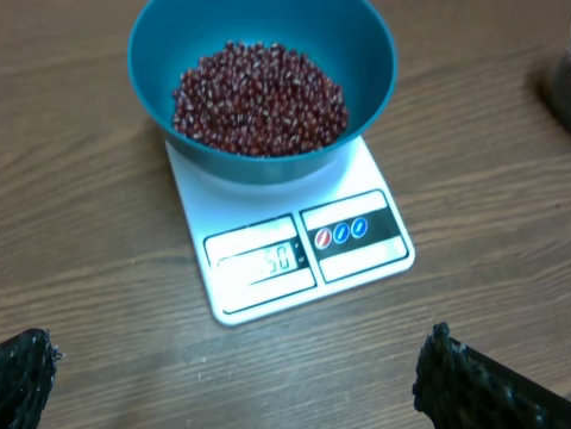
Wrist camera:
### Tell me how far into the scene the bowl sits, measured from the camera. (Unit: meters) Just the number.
0.287

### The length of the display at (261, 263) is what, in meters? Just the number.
0.048

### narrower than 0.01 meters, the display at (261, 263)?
no

